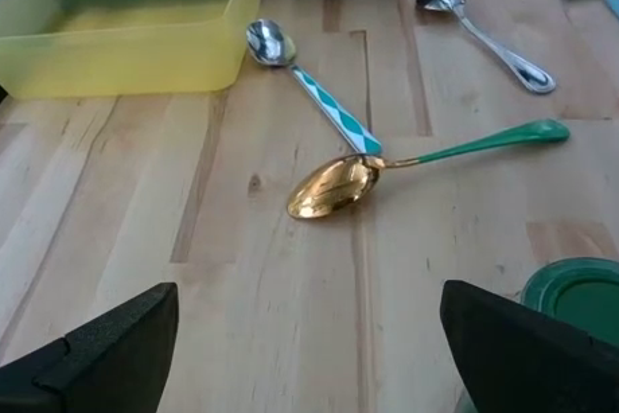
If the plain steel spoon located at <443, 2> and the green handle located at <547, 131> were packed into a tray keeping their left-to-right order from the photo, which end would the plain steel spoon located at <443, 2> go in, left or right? left
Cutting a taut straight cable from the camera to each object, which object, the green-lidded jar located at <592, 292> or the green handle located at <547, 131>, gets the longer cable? the green handle
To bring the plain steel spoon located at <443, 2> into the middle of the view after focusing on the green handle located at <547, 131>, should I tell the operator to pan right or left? left
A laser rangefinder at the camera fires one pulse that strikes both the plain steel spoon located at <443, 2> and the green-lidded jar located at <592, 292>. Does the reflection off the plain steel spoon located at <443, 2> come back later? yes
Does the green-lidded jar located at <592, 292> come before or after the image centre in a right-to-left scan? before
